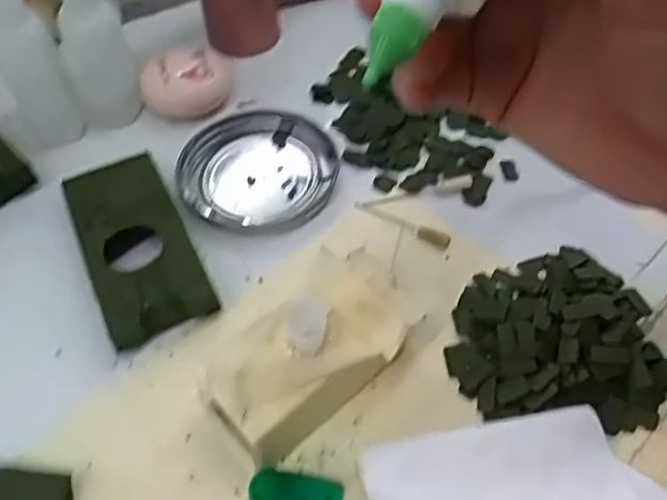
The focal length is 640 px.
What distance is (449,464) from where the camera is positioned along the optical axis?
0.227m

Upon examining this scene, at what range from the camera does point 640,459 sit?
0.235 metres

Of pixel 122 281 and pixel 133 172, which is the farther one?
pixel 133 172

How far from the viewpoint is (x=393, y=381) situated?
0.258 m

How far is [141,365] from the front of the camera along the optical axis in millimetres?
266

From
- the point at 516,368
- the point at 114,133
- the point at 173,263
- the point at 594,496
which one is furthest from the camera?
the point at 114,133

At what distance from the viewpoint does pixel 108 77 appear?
1.109 feet

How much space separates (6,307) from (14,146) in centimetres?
9.5

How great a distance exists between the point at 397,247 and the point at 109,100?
17.6 centimetres

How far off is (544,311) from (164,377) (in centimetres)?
15.7

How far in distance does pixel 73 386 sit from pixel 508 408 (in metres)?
0.174

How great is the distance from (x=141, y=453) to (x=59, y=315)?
0.251 ft

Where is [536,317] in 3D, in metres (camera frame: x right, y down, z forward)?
(0.082, 0.027, 0.258)

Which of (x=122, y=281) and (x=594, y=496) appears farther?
(x=122, y=281)

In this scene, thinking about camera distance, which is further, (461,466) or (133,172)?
(133,172)

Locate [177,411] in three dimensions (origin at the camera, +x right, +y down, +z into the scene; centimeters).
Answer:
(-6.1, 6.4, 25.1)

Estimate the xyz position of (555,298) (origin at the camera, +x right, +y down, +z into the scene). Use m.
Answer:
(0.091, 0.020, 0.263)

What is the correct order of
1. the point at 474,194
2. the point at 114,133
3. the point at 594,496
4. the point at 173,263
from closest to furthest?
the point at 594,496 → the point at 173,263 → the point at 474,194 → the point at 114,133

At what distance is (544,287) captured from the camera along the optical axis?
10.75 inches

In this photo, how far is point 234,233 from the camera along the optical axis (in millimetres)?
303

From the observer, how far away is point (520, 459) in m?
0.230

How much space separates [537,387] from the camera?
9.62 inches

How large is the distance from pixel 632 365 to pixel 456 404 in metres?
0.068
